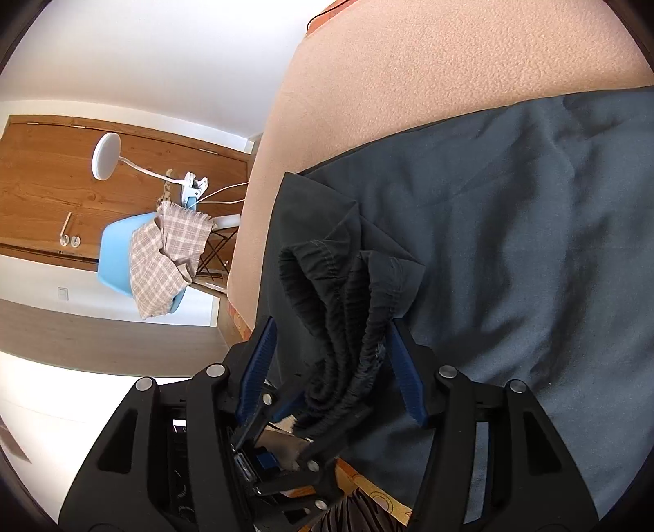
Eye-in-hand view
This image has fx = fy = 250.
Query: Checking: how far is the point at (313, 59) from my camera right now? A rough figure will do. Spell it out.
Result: Thirty centimetres.
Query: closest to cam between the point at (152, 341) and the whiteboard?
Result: Not found.
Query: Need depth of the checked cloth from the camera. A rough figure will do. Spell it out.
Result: Fifty-nine centimetres.
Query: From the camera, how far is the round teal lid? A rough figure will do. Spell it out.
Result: Round teal lid not visible.
